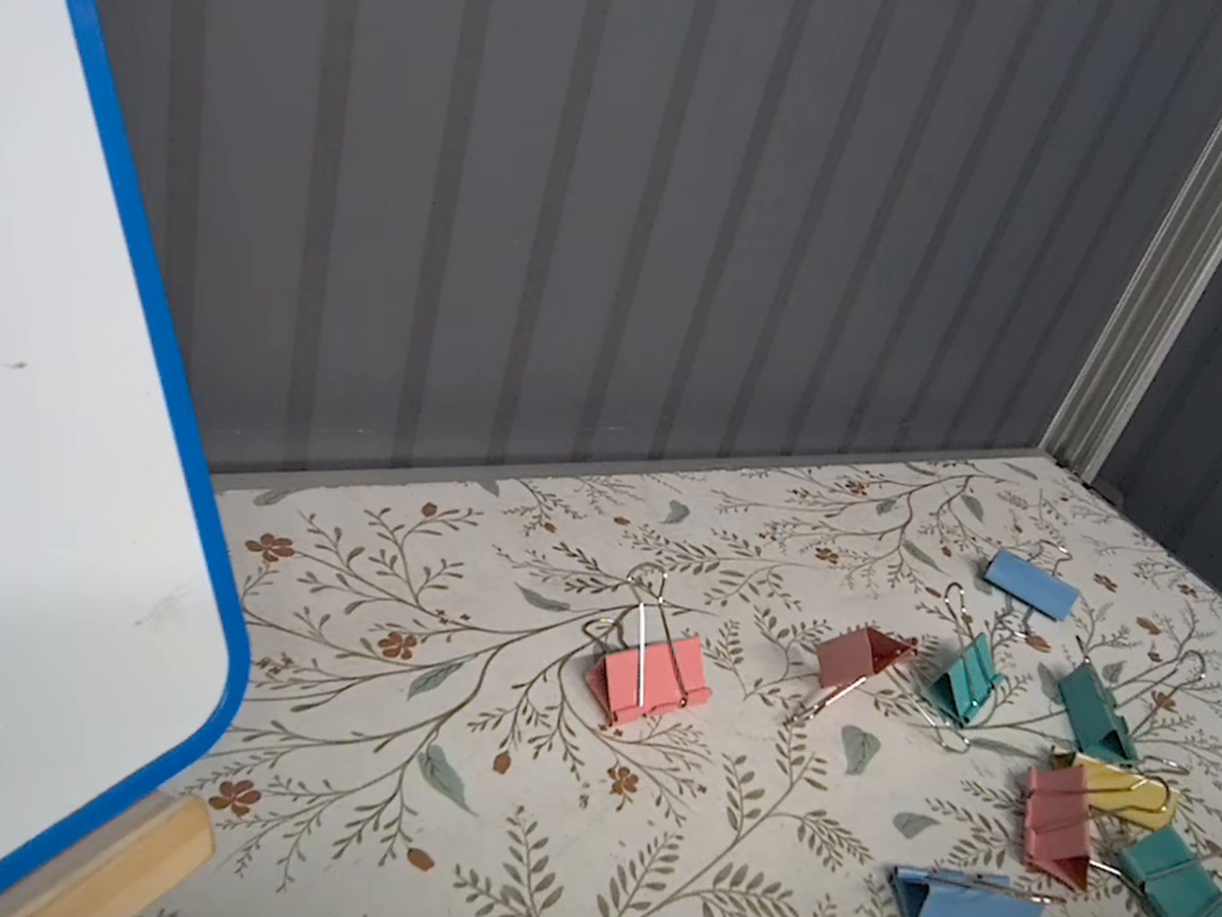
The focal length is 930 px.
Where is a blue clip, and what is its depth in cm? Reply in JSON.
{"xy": [951, 903], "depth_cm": 34.1}
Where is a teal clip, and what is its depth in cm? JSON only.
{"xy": [1081, 690], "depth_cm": 48.4}
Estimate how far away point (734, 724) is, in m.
0.406
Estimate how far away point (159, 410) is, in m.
0.202
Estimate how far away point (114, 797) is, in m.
0.203
